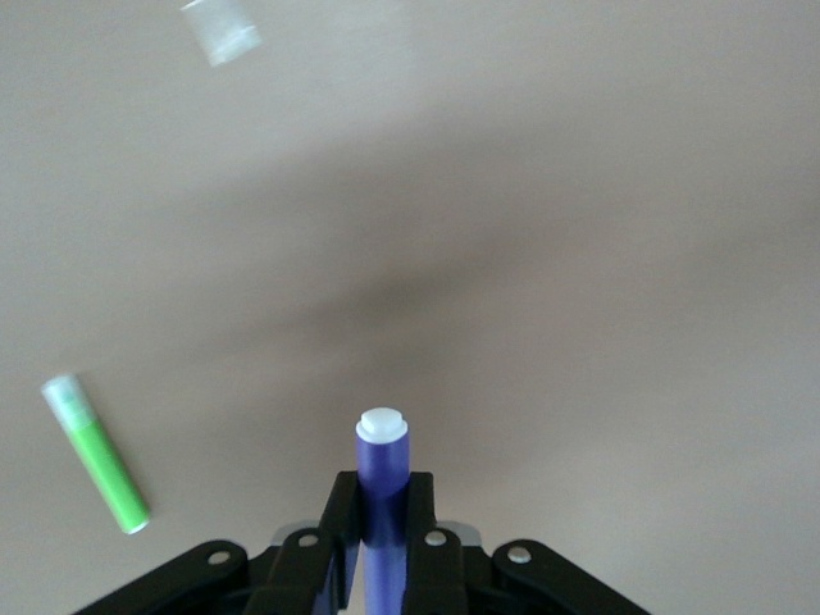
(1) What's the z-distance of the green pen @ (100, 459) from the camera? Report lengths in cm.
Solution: 32.9 cm from the camera.
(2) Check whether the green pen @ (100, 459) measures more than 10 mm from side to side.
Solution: Yes.
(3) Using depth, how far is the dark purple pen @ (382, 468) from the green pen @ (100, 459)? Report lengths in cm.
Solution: Just about 28.2 cm.
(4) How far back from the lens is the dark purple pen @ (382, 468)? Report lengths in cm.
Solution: 13.8 cm.
